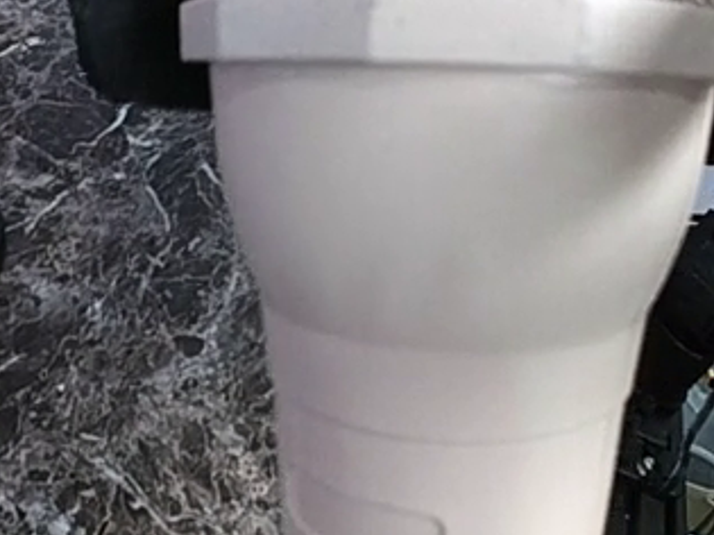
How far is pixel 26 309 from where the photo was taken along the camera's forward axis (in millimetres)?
393

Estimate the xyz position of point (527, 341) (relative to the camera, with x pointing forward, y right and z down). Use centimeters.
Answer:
(5.4, 1.2, 0.5)

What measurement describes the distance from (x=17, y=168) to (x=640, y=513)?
0.45m

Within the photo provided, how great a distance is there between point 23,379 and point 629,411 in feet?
1.25

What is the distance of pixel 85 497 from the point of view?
1.098 ft

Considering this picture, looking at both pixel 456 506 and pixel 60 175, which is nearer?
pixel 456 506

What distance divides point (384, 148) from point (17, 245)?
42.0 cm

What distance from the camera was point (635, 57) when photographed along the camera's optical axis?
4.7 centimetres

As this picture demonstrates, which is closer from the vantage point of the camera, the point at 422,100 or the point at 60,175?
the point at 422,100

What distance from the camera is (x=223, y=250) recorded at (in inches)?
19.08

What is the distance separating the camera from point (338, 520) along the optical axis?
0.209ft

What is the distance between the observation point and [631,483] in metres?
0.46

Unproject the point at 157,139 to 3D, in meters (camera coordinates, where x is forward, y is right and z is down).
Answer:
(0.537, -0.143, -0.089)

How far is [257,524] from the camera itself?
14.16 inches

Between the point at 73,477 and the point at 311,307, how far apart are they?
32.3cm

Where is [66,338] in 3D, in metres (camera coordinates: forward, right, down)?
(0.390, -0.153, 0.039)

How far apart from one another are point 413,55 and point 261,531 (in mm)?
344

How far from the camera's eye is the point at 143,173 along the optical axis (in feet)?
1.66

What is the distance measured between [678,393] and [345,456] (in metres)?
0.49

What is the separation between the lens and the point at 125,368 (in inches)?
15.52
